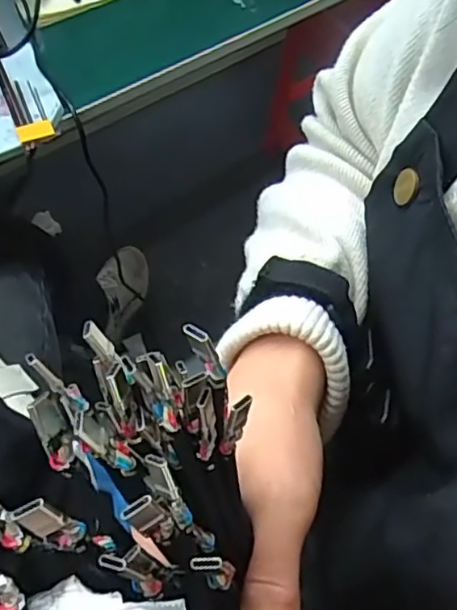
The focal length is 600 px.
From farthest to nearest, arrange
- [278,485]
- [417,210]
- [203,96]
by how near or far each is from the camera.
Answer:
[203,96] → [417,210] → [278,485]

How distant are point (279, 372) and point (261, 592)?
3.13 inches

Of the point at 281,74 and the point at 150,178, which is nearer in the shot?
the point at 281,74

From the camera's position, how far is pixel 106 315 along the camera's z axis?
133.2cm

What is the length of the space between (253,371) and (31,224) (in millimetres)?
1422

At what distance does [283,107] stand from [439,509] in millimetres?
1395

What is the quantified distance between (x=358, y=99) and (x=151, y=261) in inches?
49.07

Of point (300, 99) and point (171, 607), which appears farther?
point (300, 99)

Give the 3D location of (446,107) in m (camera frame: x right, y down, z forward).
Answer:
(0.084, -0.076, 0.222)

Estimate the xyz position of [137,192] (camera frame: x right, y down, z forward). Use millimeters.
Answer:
(-231, -289, 1534)

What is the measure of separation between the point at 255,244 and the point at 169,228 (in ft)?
4.05

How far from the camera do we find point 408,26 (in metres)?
0.26

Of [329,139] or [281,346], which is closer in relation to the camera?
[281,346]

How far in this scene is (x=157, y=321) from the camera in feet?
4.83

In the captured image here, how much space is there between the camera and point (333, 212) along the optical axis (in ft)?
1.00

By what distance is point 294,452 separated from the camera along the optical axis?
0.689 ft

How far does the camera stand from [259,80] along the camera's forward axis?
133.0 centimetres

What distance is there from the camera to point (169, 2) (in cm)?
80.3

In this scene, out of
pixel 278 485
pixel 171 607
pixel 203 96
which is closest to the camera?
pixel 171 607

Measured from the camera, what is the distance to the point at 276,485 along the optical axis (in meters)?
0.20

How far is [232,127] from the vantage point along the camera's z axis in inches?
57.54

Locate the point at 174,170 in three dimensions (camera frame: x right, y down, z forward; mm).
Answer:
(-136, -347, 1525)

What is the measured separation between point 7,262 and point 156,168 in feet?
1.47
